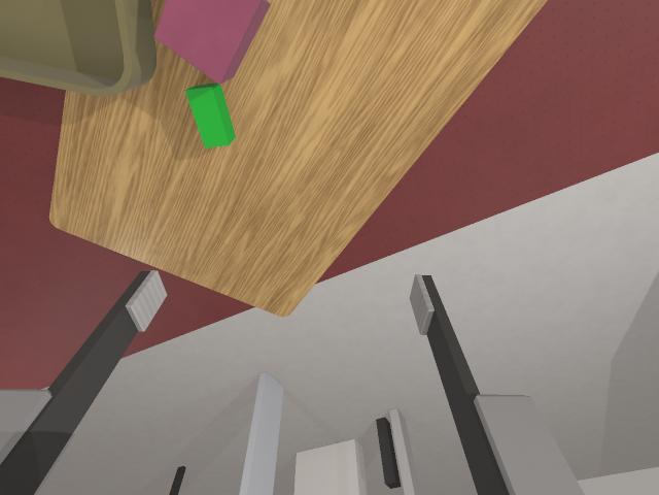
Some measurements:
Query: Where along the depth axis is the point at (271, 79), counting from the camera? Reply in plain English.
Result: Its depth is about 0.34 m.
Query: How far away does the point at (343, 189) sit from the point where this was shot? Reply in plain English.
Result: It's 0.42 m away.
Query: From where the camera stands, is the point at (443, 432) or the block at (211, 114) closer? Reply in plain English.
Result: The closer one is the block at (211, 114).
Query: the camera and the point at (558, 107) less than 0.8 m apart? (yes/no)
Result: yes
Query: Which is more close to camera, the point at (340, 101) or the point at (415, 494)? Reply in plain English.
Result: The point at (340, 101), I think.
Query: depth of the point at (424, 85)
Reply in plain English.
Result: Estimated at 0.35 m.
